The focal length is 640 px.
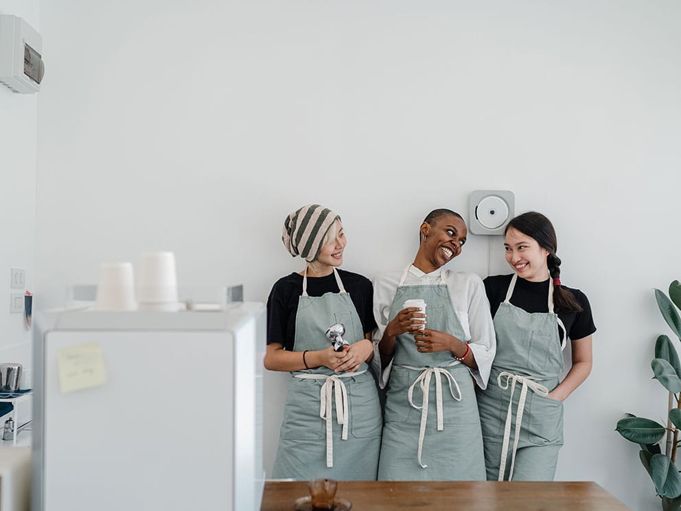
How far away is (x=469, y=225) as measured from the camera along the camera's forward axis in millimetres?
2824

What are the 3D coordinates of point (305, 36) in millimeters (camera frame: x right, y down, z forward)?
(-157, -969, 2826)

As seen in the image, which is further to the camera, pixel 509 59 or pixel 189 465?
pixel 509 59

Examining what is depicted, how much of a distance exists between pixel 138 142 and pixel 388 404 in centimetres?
157

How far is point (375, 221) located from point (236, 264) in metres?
0.64

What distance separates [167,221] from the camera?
110 inches

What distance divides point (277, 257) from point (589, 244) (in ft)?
4.60

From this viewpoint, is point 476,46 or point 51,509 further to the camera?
point 476,46

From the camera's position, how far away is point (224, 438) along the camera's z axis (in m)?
1.25

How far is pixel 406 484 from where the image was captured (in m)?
1.89

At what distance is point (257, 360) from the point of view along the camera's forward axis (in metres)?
1.49

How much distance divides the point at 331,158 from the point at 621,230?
1346 mm

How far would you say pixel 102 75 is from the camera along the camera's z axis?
279cm

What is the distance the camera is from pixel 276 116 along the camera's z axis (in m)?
2.82

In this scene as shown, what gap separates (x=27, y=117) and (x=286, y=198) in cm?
114

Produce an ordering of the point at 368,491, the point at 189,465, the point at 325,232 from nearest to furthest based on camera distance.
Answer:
the point at 189,465 < the point at 368,491 < the point at 325,232

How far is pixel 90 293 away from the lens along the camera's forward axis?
1.37 metres

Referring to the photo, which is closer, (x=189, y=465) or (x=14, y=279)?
(x=189, y=465)

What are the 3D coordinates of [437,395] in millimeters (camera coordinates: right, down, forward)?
(387, 559, 2539)

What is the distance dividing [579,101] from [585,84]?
8 centimetres

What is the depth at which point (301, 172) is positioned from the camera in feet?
9.27

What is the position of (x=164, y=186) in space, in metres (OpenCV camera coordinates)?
(-0.77, -0.30, 2.80)

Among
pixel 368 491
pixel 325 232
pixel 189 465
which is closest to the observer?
pixel 189 465
